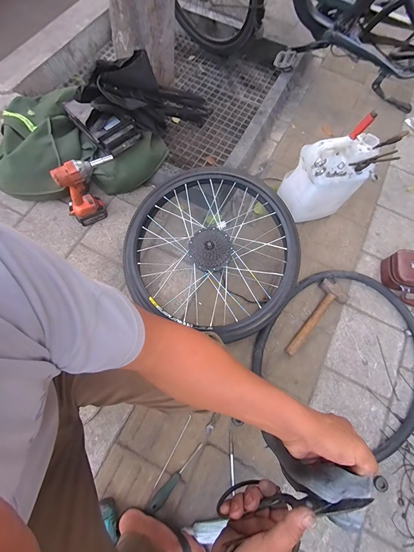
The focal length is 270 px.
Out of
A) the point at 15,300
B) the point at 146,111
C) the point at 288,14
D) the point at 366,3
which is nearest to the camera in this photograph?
the point at 15,300

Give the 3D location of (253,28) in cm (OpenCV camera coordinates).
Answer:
(21.8, -116.9, 126.6)

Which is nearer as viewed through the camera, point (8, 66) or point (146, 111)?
point (146, 111)

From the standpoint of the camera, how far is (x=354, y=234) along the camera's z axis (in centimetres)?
108.6

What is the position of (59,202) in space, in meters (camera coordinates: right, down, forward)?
(-0.590, -0.296, 1.075)

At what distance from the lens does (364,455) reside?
0.345 m

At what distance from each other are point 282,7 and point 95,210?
1578mm

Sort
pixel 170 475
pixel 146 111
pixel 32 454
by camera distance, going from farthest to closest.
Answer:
1. pixel 146 111
2. pixel 170 475
3. pixel 32 454

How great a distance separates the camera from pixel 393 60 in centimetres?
123.0

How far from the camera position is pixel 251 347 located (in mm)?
906

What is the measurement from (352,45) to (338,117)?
305 mm

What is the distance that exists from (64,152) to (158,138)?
1.174 feet

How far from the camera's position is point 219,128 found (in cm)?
132.1

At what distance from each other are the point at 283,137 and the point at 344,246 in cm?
59.8

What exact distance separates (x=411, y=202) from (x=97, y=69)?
4.233ft

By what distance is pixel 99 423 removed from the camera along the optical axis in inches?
32.56

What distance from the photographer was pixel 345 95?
135.5 cm

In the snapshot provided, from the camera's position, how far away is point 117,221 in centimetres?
107.9

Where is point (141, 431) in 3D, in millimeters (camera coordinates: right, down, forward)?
(-202, 481, 828)

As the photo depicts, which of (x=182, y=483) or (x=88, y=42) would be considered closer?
(x=182, y=483)

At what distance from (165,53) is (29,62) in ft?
2.112

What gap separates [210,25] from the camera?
1434 mm

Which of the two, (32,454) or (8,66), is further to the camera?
(8,66)
